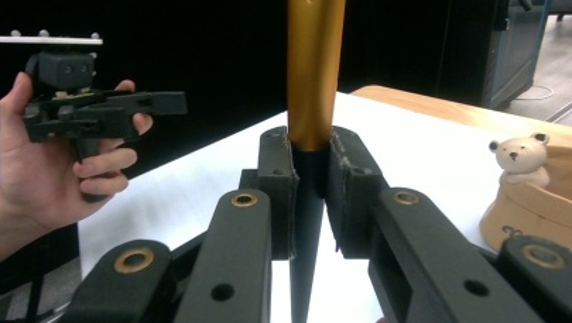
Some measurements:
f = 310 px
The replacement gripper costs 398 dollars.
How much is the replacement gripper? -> 398 dollars
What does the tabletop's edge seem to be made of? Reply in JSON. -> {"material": "wood"}
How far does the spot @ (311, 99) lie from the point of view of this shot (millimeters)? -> Roughly 76 millimetres.
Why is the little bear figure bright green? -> The little bear figure is actually white or cream, not green.
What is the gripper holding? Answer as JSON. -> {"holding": "long gold and black stick-like object"}
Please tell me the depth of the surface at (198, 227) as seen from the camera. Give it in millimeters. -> 357 millimetres from the camera.
